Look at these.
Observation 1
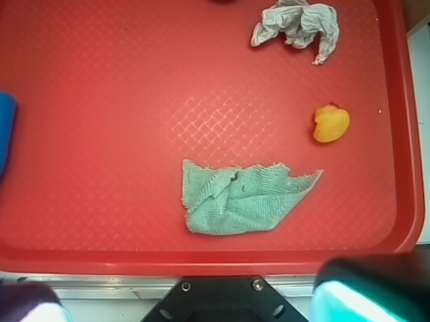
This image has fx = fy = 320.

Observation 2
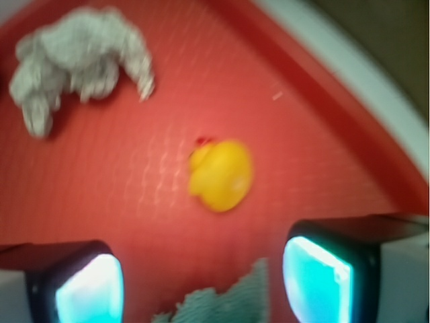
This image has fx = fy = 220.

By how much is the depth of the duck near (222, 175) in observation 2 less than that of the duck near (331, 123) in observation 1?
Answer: 18.4 centimetres
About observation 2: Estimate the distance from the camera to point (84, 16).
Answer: 9.7 centimetres
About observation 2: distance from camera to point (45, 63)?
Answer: 9.6 centimetres
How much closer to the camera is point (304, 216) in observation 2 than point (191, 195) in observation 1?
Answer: 16.2 centimetres
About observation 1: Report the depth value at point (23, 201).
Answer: 26.7 centimetres
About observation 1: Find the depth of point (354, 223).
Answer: 29.1 centimetres
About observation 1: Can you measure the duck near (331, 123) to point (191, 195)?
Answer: 13.4 centimetres
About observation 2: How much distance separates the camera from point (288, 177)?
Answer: 11.7 centimetres
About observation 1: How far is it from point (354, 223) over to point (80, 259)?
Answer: 24.1 centimetres
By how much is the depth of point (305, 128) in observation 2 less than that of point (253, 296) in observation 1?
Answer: 13.4 centimetres
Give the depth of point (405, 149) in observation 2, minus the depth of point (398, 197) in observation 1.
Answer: -19.2 centimetres
